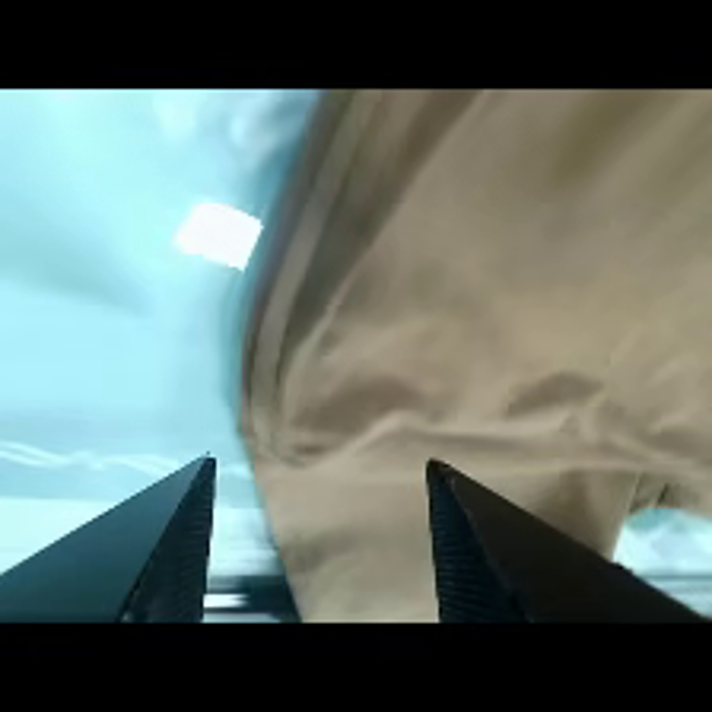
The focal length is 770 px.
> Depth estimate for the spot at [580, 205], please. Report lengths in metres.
0.194 m.
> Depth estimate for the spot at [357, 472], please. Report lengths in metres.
0.261 m.
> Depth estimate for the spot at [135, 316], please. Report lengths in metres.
0.175 m.
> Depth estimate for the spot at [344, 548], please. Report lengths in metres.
0.307 m.
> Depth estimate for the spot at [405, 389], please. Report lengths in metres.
0.233 m.
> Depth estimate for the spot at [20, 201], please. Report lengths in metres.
0.144 m.
